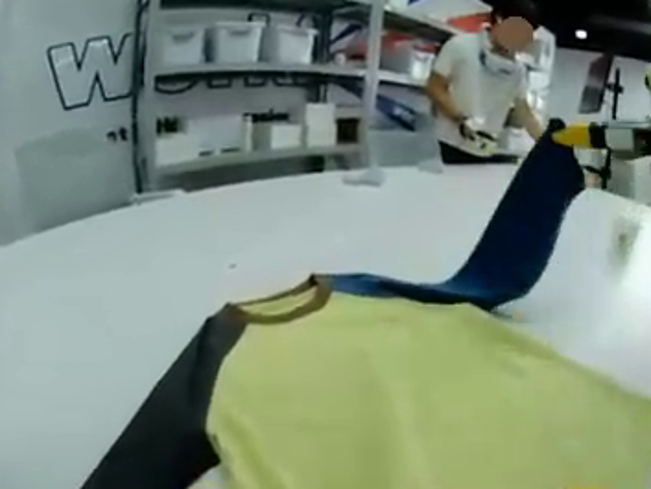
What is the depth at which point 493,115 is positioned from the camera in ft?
5.591

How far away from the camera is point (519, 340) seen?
37.0cm

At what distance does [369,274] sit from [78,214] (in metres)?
1.258

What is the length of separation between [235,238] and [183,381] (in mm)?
396

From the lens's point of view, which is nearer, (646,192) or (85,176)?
(85,176)

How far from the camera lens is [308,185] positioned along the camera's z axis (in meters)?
1.131

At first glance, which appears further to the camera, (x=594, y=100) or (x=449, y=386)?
(x=594, y=100)

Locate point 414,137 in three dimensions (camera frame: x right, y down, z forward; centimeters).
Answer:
(37.1, -48.0, 165.3)

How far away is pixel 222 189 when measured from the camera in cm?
111.0

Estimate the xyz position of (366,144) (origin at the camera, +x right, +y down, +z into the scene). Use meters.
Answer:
(0.149, -0.396, 1.512)

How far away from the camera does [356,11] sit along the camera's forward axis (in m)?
2.693

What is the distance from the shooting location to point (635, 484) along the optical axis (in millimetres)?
183

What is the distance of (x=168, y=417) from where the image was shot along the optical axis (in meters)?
0.274

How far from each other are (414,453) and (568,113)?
5.729 m

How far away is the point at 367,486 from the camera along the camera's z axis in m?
0.219

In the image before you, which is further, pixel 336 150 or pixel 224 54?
pixel 336 150

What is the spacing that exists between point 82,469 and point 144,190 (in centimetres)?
240.2

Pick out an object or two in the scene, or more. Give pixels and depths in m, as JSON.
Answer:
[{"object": "white table", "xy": [69, 322], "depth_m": 0.427}, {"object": "brown collar", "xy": [279, 305], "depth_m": 0.449}, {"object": "dark sleeve", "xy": [139, 460], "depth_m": 0.230}, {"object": "garment", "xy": [417, 488], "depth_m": 0.215}, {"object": "blue sleeve", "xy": [511, 227], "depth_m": 0.442}]
